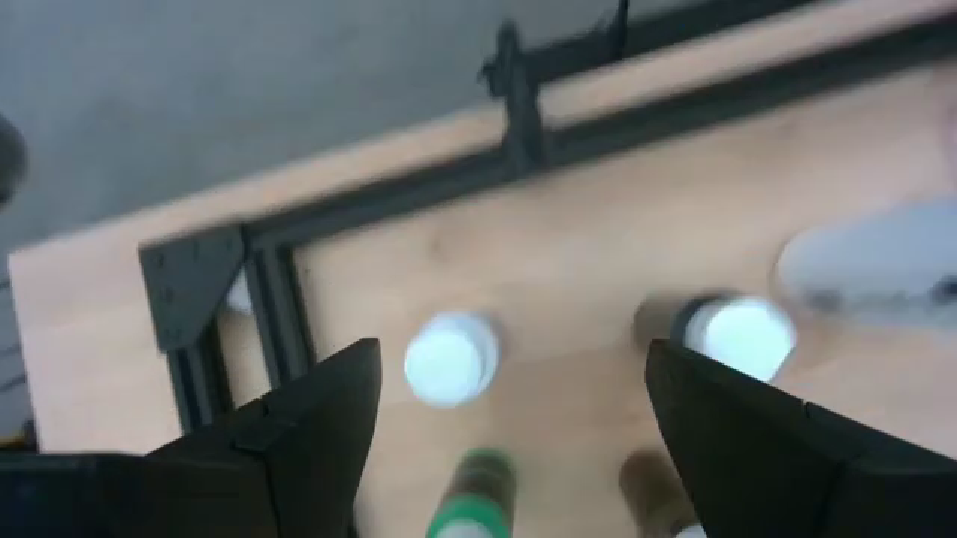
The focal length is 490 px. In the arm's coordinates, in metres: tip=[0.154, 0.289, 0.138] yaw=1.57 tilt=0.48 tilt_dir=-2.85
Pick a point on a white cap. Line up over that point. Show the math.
White cap: pixel (453, 348)
Spot straight below the gripper: (544, 339)
Gap right in the picture ~ -0.026 m
Gap up in the picture ~ 0.000 m
Picture right, in the arm's axes = (cos(yaw), sin(yaw)) = (cos(1.57), sin(1.57)) = (0.001, 1.000)
Picture up, in the arm's axes = (-sin(yaw), cos(yaw)) = (-1.000, 0.001)
Move = gap right * picture right + gap up * picture up = -0.026 * (0.001, 1.000) + 0.000 * (-1.000, 0.001) = (0.000, -0.026) m
New position = tip + move = (0.154, 0.289) + (0.000, -0.026) = (0.154, 0.263) m
Length of the move = sqrt(0.000**2 + (-0.026)**2) = 0.026 m
Lined up before moving (within 0.02 m)? 0.026 >= 0.02, so no
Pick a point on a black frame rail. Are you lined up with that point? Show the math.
Black frame rail: pixel (190, 263)
Spot straight below the gripper: (544, 339)
Gap right in the picture ~ -0.185 m
Gap up in the picture ~ 0.041 m
Picture right, in the arm's axes = (cos(yaw), sin(yaw)) = (cos(1.57), sin(1.57)) = (0.001, 1.000)
Picture up, in the arm's axes = (-sin(yaw), cos(yaw)) = (-1.000, 0.001)
Move = gap right * picture right + gap up * picture up = -0.185 * (0.001, 1.000) + 0.041 * (-1.000, 0.001) = (-0.041, -0.185) m
New position = tip + move = (0.154, 0.289) + (-0.041, -0.185) = (0.113, 0.104) m
Length of the move = sqrt((-0.041)**2 + (-0.185)**2) = 0.189 m
Lined up (within 0.02 m)? 0.189 >= 0.02, so no
